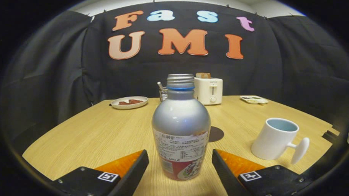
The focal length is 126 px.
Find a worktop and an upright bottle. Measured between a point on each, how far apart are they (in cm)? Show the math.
Worktop: at (97, 134), depth ≈ 30.8 cm
Upright bottle: at (181, 131), depth ≈ 12.2 cm
Gap across the image ≈ 24.4 cm
Depth gap = 30.8 - 12.2 = 18.6 cm
Straight-line distance = sqrt(gap across the image^2 + depth gap^2) = sqrt(24.4^2 + 18.6^2) = 30.7 cm
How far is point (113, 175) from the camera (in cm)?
7.5
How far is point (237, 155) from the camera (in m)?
0.212
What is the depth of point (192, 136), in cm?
12.5
